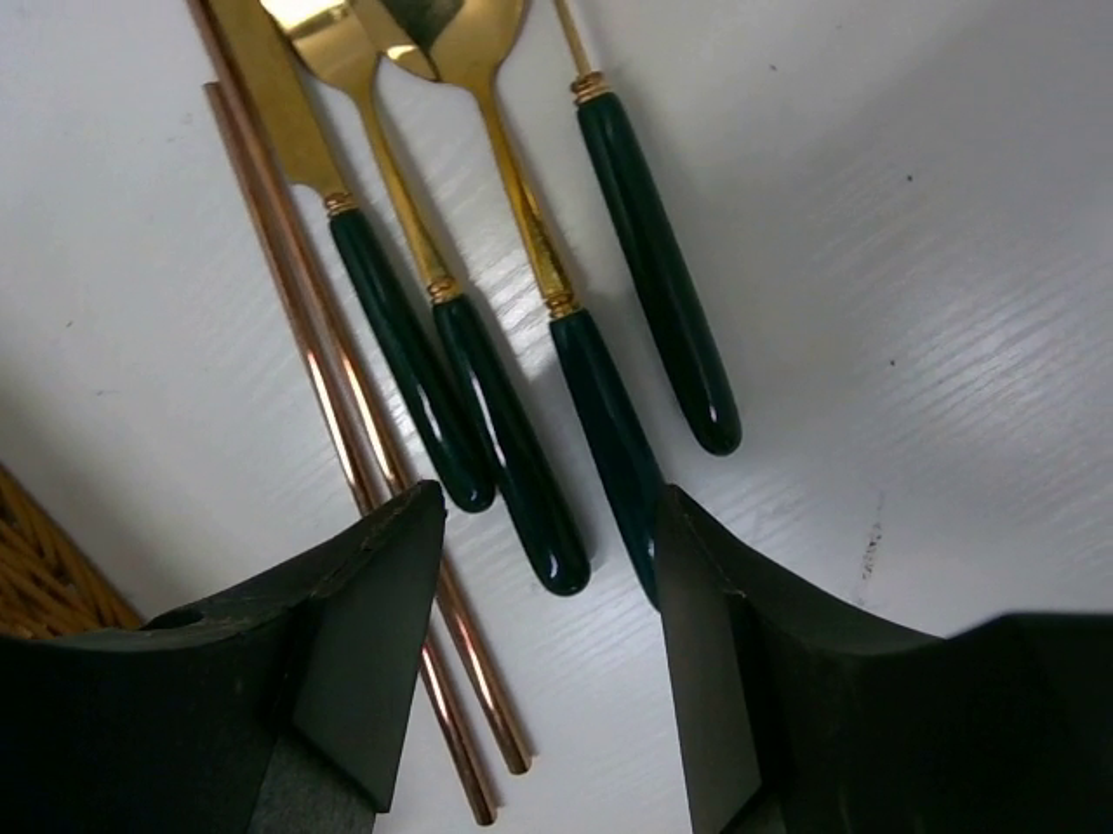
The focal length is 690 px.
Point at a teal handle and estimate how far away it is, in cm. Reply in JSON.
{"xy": [454, 447], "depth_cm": 17.2}
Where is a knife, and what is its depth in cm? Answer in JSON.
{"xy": [261, 52], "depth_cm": 15.8}
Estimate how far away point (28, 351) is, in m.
0.20
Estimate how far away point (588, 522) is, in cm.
18.2
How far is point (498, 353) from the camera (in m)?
0.17
